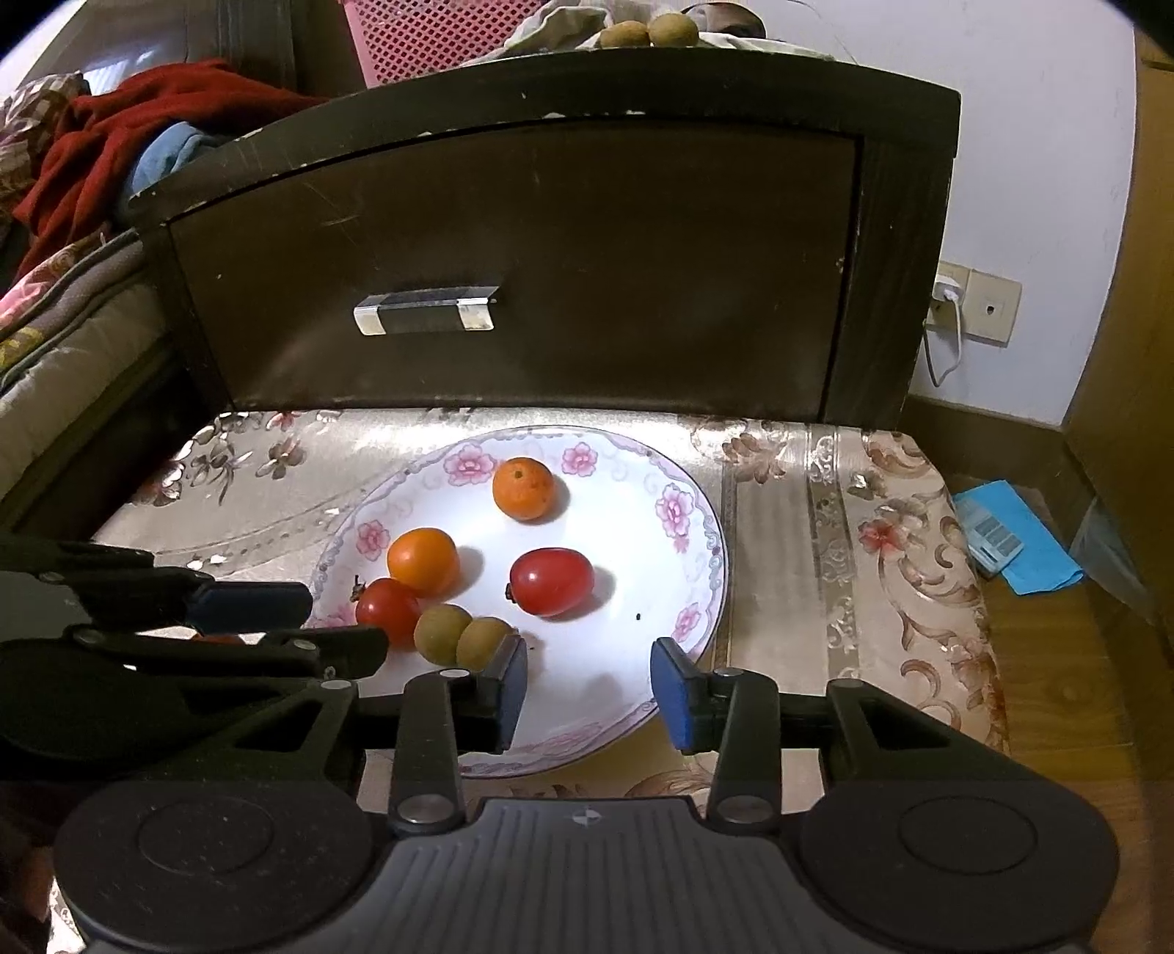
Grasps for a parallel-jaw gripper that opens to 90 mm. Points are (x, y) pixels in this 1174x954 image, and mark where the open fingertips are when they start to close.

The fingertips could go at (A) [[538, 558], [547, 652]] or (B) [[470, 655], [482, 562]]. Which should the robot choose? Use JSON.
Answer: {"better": "A", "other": "misses"}

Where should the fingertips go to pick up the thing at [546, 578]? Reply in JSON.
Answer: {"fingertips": [[550, 671], [561, 539]]}

